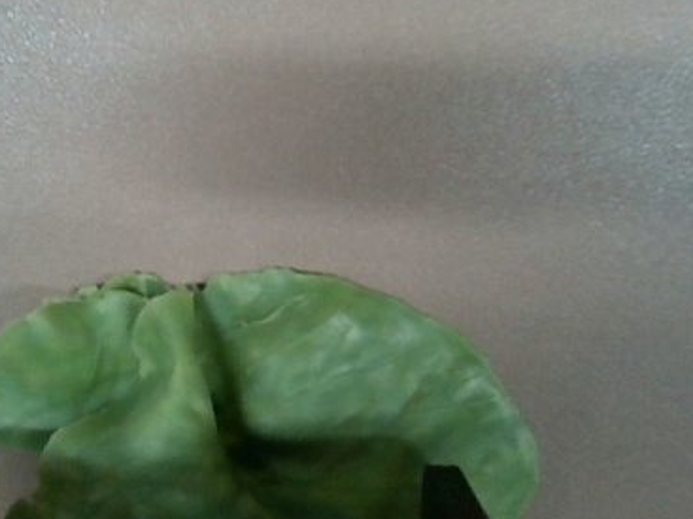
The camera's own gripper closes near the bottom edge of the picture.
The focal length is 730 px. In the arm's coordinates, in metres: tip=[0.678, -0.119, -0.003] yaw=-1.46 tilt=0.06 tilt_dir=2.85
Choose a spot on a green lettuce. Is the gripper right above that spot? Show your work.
Green lettuce: pixel (236, 431)
Where the gripper would land: (207, 499)
Offset right in the image ≈ 0.008 m
Offset up in the image ≈ 0.022 m
Image right, in the arm's axes = (cos(yaw), sin(yaw)) = (cos(-1.46), sin(-1.46)) = (0.111, -0.994)
Image up, in the arm's axes = (-sin(yaw), cos(yaw)) = (0.994, 0.111)
Move = offset right * image right + offset up * image up = 0.008 * (0.111, -0.994) + 0.022 * (0.994, 0.111) = (0.023, -0.006) m
Goal = tip + move = (0.678, -0.119) + (0.023, -0.006) = (0.701, -0.125) m
Length of the move = sqrt(0.023^2 + (-0.006)^2) = 0.024 m
Lined up (within 0.02 m)? 0.024 >= 0.02, so no
